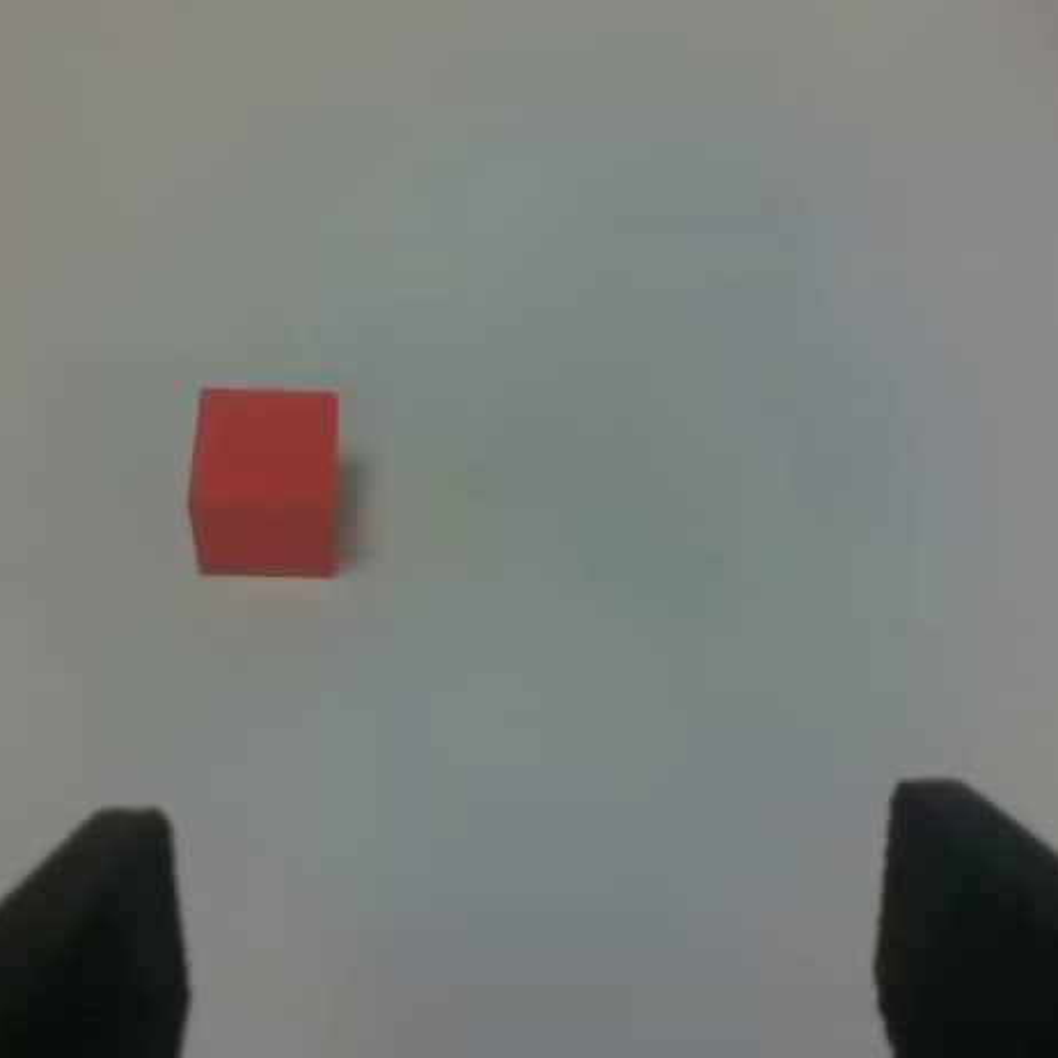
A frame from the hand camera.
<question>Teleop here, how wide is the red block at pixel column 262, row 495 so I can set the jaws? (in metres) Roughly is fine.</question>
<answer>0.04 metres.</answer>
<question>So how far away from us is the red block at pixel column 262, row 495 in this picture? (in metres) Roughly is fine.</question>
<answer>0.38 metres.</answer>
